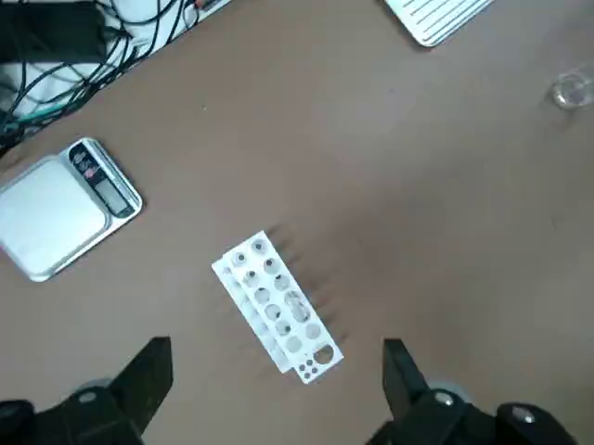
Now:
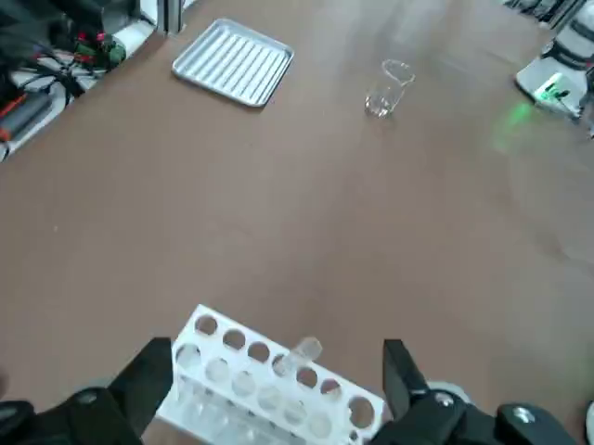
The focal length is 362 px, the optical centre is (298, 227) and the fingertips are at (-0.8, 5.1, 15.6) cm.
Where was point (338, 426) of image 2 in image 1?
[303, 351]
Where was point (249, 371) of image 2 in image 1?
[269, 290]
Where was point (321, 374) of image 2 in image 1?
[313, 319]
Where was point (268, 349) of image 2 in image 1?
[289, 283]
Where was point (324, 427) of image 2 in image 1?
[294, 347]
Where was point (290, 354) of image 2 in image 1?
[301, 296]
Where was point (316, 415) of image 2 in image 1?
[294, 338]
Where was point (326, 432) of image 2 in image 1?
[294, 350]
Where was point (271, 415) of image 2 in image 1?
[268, 321]
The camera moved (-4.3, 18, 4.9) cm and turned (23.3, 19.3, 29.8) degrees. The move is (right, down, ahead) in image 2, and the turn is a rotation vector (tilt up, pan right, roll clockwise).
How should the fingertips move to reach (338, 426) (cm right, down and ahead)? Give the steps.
Match in image 1: (303, 351)
Lens distortion: small
Corrected for the turn = (303, 351) rotated by (-23.3, -19.3, -29.8) degrees = (293, 563)
Disparity in y = 563 - 426 = 137 px
Pixels from centre = 563 - 227 = 336 px
Depth = (focal length · move down - pixels from centre · move ahead) / disparity = (362 · 18 - 336 · 4.9) / 137 = (6516 - 1646.4) / 137 = 4869.6 / 137 = 35.5 cm
Right of the camera ≈ 3.9 cm
Down from the camera ≈ 19.8 cm
From the fingertips = (right, down, depth) - fingertips = (3.9, 19.8, 35.5) - (-0.8, 5.1, 15.6) = (4.7, 14.7, 19.9) cm
Would the fingertips close on that exact spot? no
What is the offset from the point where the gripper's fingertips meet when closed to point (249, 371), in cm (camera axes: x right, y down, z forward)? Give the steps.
Match in image 1: (269, 290)
Lens distortion: small
Corrected for the turn = (269, 290) rotated by (-23.3, -19.3, -29.8) degrees = (216, 515)
Disparity in y = 515 - 371 = 144 px
Pixels from centre = 515 - 227 = 288 px
Depth = (focal length · move down - pixels from centre · move ahead) / disparity = (362 · 18 - 288 · 4.9) / 144 = (6516 - 1411.2) / 144 = 5104.8 / 144 = 35.5 cm
Right of the camera = (x - centre x) · depth / focal length = (249 - 298) · 35.5 / 362 = -4.8 cm
Down from the camera = (y - centre y) · depth / focal length = (371 - 227) · 35.5 / 362 = 14.1 cm
From the fingertips = (right, down, depth) - fingertips = (-4.8, 14.1, 35.5) - (-0.8, 5.1, 15.6) = (-4.0, 9.0, 19.9) cm
Would the fingertips close on that exact spot? no
